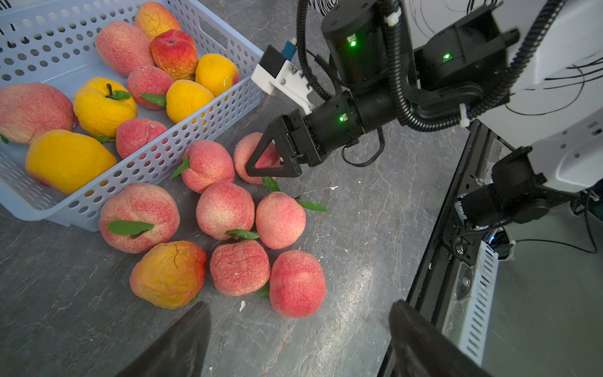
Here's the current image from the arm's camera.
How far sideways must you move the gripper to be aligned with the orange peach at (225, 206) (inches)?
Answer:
left by 3.4
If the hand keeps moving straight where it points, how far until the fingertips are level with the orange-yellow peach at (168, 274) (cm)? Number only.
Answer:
9.0
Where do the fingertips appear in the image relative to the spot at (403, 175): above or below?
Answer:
Below.
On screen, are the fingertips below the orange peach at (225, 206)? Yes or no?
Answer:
Yes.
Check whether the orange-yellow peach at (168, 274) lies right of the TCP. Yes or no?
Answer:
No.
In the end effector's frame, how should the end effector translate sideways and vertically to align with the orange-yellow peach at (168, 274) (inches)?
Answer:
left by 5.1, then down by 3.0
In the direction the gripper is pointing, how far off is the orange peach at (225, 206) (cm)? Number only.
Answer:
14.7
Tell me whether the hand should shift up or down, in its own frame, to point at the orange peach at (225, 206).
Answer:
down
